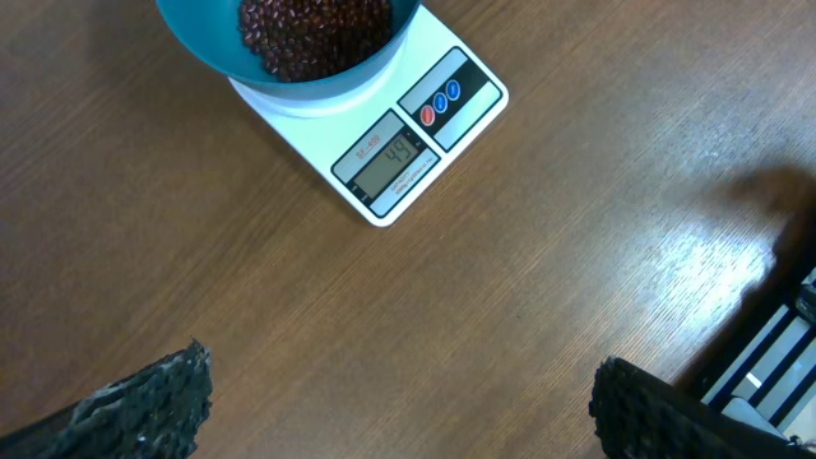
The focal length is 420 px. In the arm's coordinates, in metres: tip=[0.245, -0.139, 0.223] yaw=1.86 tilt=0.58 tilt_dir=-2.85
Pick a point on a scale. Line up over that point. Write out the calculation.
Scale: at (380, 135)
Spot straight below the gripper: (408, 309)
Error right in the image: about -0.022 m
Error up in the image: about 0.133 m
Image right, in the arm's axes = (cos(yaw), sin(yaw)) = (cos(1.86), sin(1.86)) = (-0.285, 0.958)
Image up, in the arm's axes = (-sin(yaw), cos(yaw)) = (-0.958, -0.285)
Move = error right * image right + error up * image up = -0.022 * (-0.285, 0.958) + 0.133 * (-0.958, -0.285) = (-0.121, -0.059) m
Goal = tip + move = (0.245, -0.139) + (-0.121, -0.059) = (0.124, -0.198) m
Distance to move = sqrt((-0.121)^2 + (-0.059)^2) = 0.135 m
Already lined up (within 0.02 m)? 0.135 >= 0.02, so no
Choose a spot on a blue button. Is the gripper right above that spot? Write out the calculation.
Blue button: at (451, 88)
Spot straight below the gripper: (408, 309)
Error right in the image: about 0.033 m
Error up in the image: about 0.173 m
Image right, in the arm's axes = (cos(yaw), sin(yaw)) = (cos(1.86), sin(1.86)) = (-0.285, 0.958)
Image up, in the arm's axes = (-sin(yaw), cos(yaw)) = (-0.958, -0.285)
Move = error right * image right + error up * image up = 0.033 * (-0.285, 0.958) + 0.173 * (-0.958, -0.285) = (-0.175, -0.018) m
Goal = tip + move = (0.245, -0.139) + (-0.175, -0.018) = (0.070, -0.157) m
Distance to move = sqrt((-0.175)^2 + (-0.018)^2) = 0.176 m
Lined up (within 0.02 m)? 0.176 >= 0.02, so no
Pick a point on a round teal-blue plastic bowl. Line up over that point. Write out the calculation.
Round teal-blue plastic bowl: at (202, 19)
Spot straight below the gripper: (408, 309)
Error right in the image: about -0.137 m
Error up in the image: about 0.191 m
Image right, in the arm's axes = (cos(yaw), sin(yaw)) = (cos(1.86), sin(1.86)) = (-0.285, 0.958)
Image up, in the arm's axes = (-sin(yaw), cos(yaw)) = (-0.958, -0.285)
Move = error right * image right + error up * image up = -0.137 * (-0.285, 0.958) + 0.191 * (-0.958, -0.285) = (-0.144, -0.186) m
Goal = tip + move = (0.245, -0.139) + (-0.144, -0.186) = (0.101, -0.325) m
Distance to move = sqrt((-0.144)^2 + (-0.186)^2) = 0.235 m
Already lined up (within 0.02 m)? 0.235 >= 0.02, so no
